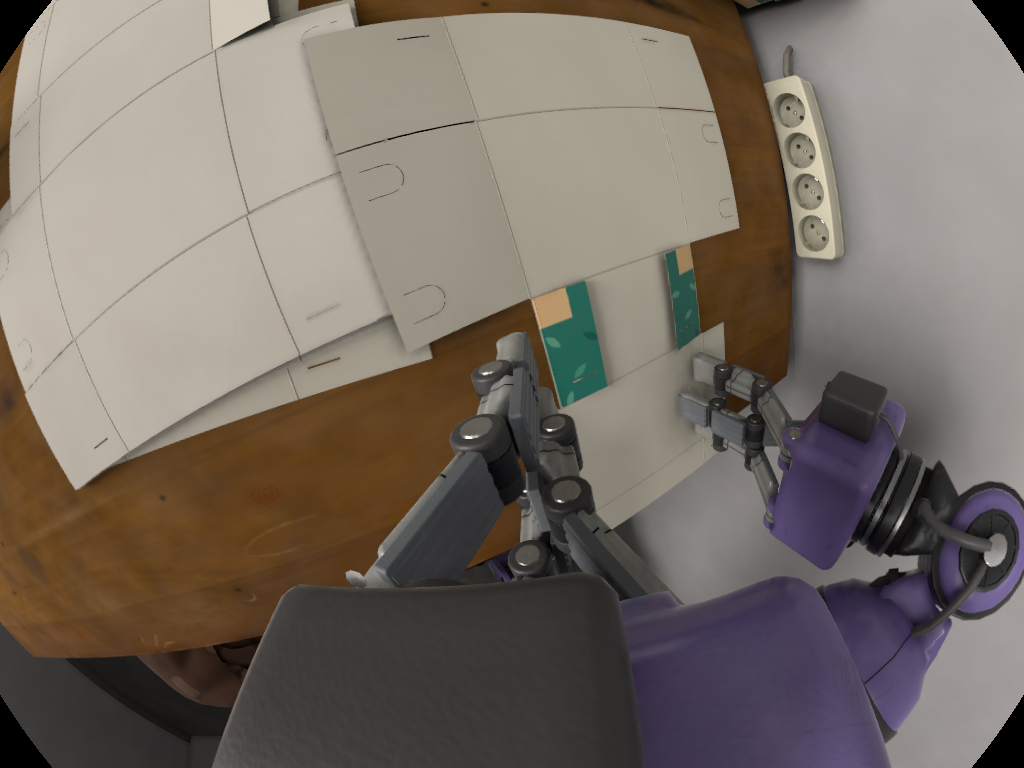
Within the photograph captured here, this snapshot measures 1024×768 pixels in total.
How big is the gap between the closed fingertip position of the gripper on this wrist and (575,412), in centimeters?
8.8

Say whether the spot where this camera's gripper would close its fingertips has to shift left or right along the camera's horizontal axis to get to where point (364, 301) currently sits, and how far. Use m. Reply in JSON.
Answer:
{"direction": "left", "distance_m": 0.082}

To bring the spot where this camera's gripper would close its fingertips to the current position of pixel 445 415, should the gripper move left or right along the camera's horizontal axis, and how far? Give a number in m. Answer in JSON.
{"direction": "left", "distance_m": 0.049}

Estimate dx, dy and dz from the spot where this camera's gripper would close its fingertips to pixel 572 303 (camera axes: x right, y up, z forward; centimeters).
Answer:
(2.4, 6.5, 5.4)

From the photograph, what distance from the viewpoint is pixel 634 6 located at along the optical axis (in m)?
0.15

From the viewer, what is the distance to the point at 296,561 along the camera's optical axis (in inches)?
7.48

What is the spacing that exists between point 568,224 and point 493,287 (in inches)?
2.32

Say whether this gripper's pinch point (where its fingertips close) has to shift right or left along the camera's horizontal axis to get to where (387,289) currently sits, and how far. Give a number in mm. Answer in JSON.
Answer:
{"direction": "left", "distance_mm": 70}

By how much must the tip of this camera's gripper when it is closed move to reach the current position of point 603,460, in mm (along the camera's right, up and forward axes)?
(57, -40, 107)

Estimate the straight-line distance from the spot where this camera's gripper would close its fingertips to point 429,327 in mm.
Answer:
72

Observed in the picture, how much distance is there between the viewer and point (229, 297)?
131mm

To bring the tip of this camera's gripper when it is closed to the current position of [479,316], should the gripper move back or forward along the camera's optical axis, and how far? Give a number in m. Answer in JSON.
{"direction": "forward", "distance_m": 0.033}

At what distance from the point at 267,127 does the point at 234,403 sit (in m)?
0.14

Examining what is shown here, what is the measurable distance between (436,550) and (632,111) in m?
0.26

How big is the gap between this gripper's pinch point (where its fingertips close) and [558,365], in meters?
0.07

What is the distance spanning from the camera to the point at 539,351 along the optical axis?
0.693ft

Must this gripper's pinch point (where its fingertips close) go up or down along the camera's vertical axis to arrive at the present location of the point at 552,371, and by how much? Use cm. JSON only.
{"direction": "up", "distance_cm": 2.5}

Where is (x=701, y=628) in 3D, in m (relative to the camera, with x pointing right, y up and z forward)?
(0.022, -0.028, 0.031)

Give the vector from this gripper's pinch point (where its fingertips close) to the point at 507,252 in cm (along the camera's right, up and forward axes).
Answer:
(-1.4, 8.7, 3.0)

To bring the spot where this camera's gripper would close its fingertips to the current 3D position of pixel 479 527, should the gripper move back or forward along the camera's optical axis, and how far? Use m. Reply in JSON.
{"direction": "back", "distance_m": 0.073}
